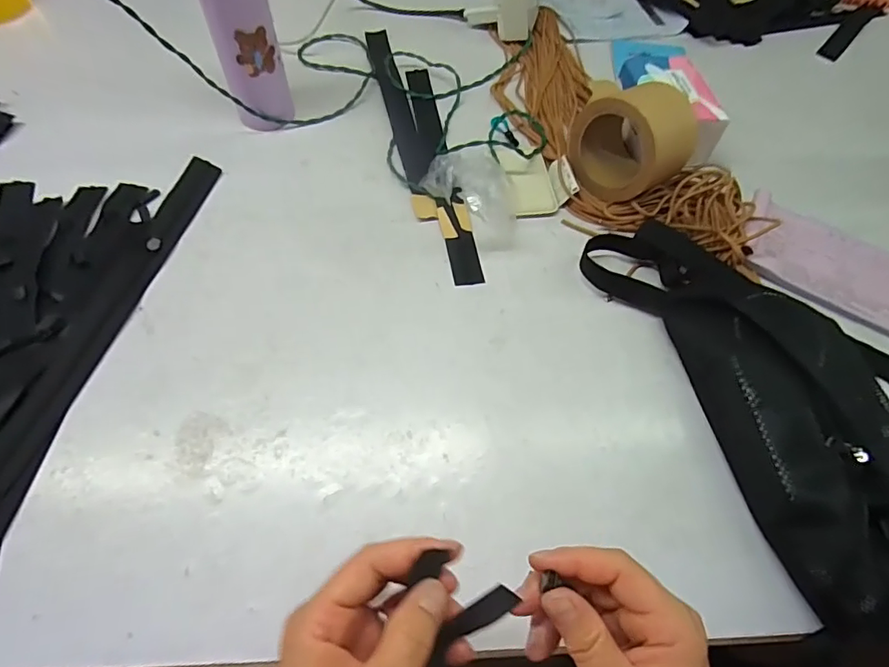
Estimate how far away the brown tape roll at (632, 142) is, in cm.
52.3
